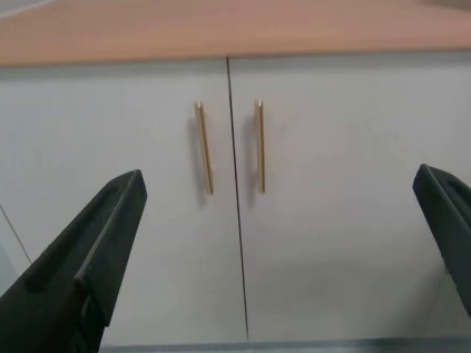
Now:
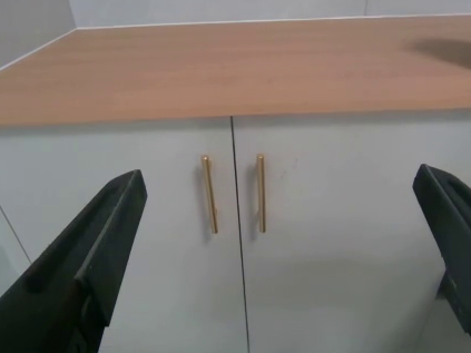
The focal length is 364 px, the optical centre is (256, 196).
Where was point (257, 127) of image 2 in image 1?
[256, 70]
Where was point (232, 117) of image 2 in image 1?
[228, 58]
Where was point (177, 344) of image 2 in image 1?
[172, 323]
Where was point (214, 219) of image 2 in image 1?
[209, 179]
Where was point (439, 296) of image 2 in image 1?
[450, 270]
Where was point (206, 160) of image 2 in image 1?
[200, 109]
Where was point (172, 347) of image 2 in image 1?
[166, 327]
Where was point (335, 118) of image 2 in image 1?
[341, 59]
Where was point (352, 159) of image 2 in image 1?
[359, 109]
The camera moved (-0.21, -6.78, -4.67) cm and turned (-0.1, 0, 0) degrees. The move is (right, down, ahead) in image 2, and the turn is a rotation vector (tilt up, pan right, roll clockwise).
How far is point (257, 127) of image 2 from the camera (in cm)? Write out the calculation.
Match in image 1: (256, 70)
Lens distortion: small
Without the rotation = (256, 70) rotated by (0.1, 0, 0) degrees = (256, 69)
Shift in y = 69 − 127 = -58 px
Pixels from centre = 69 − 196 = -127 px
Depth = (focal length × move down − pixels from centre × move ahead) / shift = (364 × (-6.78) − (-127) × (-4.67)) / (-58) = (-2467.92 − 593.09) / (-58) = -3061.01 / (-58) = 52.8 cm
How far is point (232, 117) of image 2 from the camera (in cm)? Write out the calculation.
Match in image 1: (228, 58)
Lens distortion: small
Without the rotation = (228, 58) rotated by (0.1, 0, 0) degrees = (228, 57)
Shift in y = 57 − 117 = -60 px
Pixels from centre = 57 − 196 = -139 px
Depth = (focal length × move down − pixels from centre × move ahead) / shift = (364 × (-6.78) − (-139) × (-4.67)) / (-60) = (-2467.92 − 649.13) / (-60) = -3117.05 / (-60) = 52.0 cm
